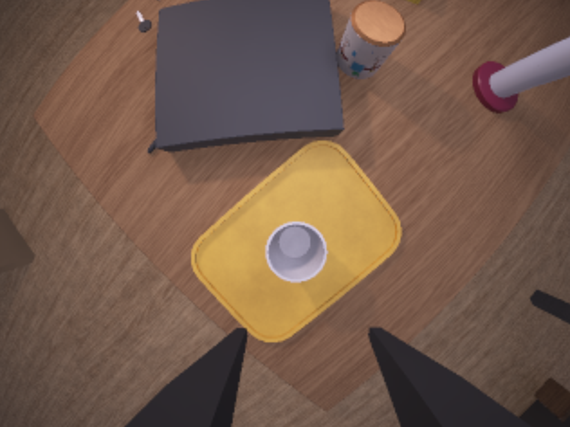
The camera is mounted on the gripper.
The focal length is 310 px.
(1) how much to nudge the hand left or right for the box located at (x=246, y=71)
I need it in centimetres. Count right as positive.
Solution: -6.5
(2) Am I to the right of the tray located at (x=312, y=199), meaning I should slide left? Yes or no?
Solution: No.
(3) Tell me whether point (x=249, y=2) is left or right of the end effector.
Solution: left
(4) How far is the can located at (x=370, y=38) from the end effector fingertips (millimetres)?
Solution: 308
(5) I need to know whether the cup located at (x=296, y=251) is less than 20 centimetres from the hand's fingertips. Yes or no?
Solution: No.
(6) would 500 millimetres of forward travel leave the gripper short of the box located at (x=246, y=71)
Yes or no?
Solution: No.
